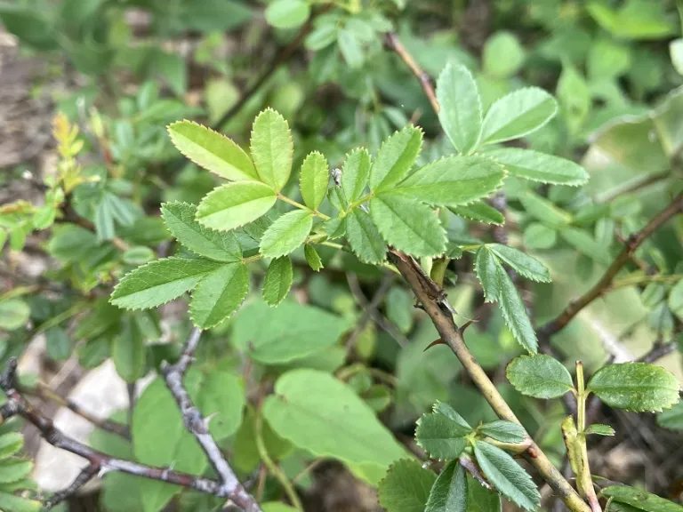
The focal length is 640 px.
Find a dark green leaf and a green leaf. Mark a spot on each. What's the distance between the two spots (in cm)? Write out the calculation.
Dark green leaf: at (540, 166), depth: about 14.3 cm
Green leaf: at (329, 420), depth: about 18.5 cm
Offset in the image plane: about 8.3 cm
Depth offset = 18.5 - 14.3 = 4.2 cm
Straight-line distance = sqrt(offset in the image plane^2 + depth offset^2) = sqrt(8.3^2 + 4.2^2) = 9.3 cm
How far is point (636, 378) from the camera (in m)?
0.12
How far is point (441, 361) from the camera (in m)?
0.24
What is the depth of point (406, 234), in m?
0.11
